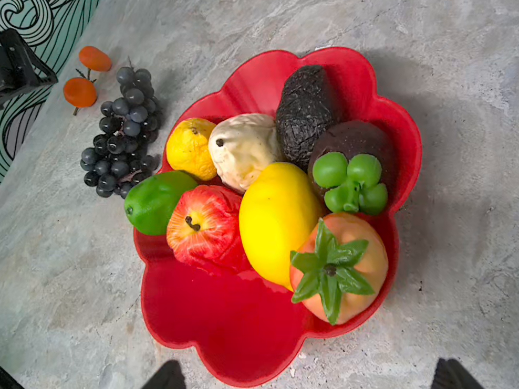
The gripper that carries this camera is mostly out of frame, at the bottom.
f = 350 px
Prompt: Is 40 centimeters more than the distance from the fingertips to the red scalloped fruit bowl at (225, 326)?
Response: Yes.

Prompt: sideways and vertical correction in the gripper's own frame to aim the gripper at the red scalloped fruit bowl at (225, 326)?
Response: 6.0 centimeters to the left and 12.8 centimeters down.

